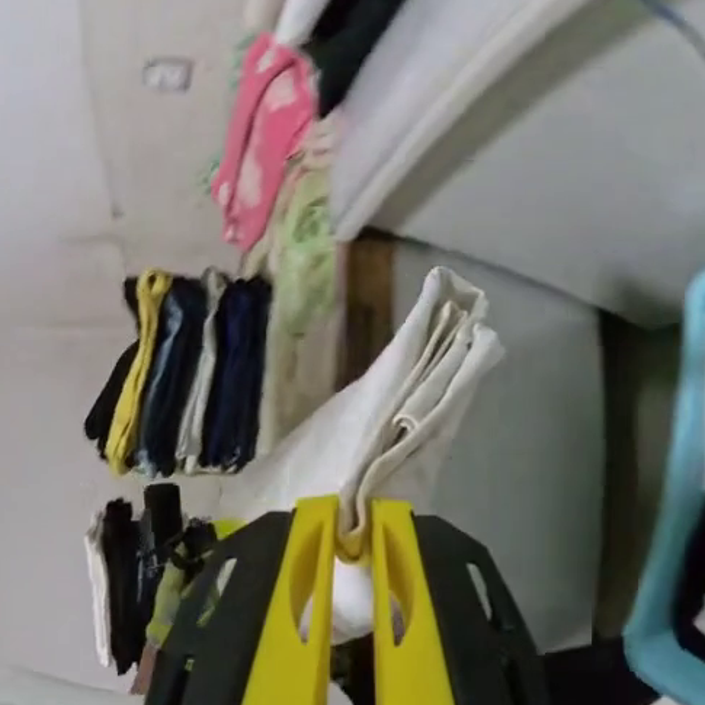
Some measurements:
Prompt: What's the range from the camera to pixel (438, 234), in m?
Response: 0.460 metres

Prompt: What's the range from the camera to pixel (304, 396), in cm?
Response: 44.3 centimetres

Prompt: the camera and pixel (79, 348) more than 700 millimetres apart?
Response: yes

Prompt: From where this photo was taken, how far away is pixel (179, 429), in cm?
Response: 59.5 centimetres

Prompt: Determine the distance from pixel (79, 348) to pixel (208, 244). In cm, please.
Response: 86.7 centimetres

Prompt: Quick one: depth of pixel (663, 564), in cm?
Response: 32.9 centimetres

